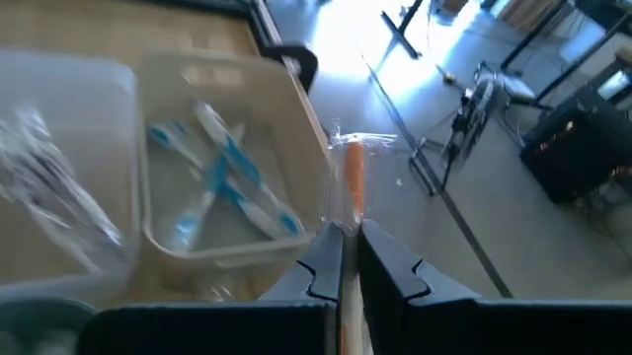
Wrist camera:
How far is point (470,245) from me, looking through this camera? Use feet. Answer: 5 ft
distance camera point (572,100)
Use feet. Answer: 8 ft
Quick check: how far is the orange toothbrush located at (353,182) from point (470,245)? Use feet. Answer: 6 ft
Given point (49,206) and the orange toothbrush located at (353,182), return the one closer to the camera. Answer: the orange toothbrush located at (353,182)
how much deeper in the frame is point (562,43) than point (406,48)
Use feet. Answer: 3 ft
